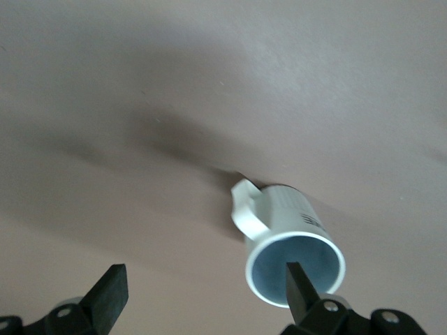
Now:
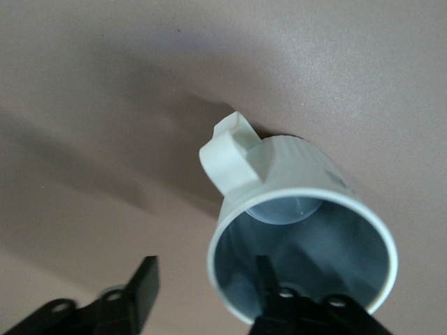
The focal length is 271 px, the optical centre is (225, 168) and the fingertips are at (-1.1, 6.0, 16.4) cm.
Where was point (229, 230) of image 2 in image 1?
[256, 259]
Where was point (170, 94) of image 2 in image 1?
[198, 169]
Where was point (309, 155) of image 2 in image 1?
[291, 202]
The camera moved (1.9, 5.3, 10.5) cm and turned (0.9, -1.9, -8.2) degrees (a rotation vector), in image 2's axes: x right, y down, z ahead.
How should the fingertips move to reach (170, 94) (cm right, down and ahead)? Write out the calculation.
Match in image 1: (198, 169)
Lens distortion: small
With the camera's turn undone = (198, 169) rotated by (-0.9, 1.9, 8.2) degrees = (207, 170)
Shift in y = 170 − 94 = 76 px
Pixels from centre = 170 − 168 = 2 px
Depth = (focal length × move down − pixels from centre × move ahead) / shift = (271 × 5.3 − 2 × 10.5) / 76 = (1436.3 − 21) / 76 = 1415.3 / 76 = 18.6 cm
Right of the camera = (x − centre x) × depth / focal length = (170 − 225) × 18.6 / 271 = -3.8 cm
Down from the camera = (y − centre y) × depth / focal length = (94 − 168) × 18.6 / 271 = -5.1 cm
Offset = (right, down, depth) − fingertips = (-3.8, -5.1, 18.6) − (-1.1, 6.0, 16.4) = (-2.7, -11.1, 2.2) cm
If I closed now, would that point be between the fingertips? no
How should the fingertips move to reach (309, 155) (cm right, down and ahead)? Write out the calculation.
Match in image 1: (291, 202)
Lens distortion: small
With the camera's turn undone = (291, 202) rotated by (-0.9, 1.9, 8.2) degrees = (295, 216)
Shift in y = 216 − 155 = 61 px
Pixels from centre = 216 − 168 = 48 px
Depth = (focal length × move down − pixels from centre × move ahead) / shift = (271 × 5.3 − 48 × 10.5) / 61 = (1436.3 − 504) / 61 = 932.3 / 61 = 15.3 cm
Right of the camera = (x − centre x) × depth / focal length = (309 − 225) × 15.3 / 271 = 4.7 cm
Down from the camera = (y − centre y) × depth / focal length = (155 − 168) × 15.3 / 271 = -0.7 cm
Offset = (right, down, depth) − fingertips = (4.7, -0.7, 15.3) − (-1.1, 6.0, 16.4) = (5.8, -6.7, -1.1) cm
If I closed now, would that point be between the fingertips? no
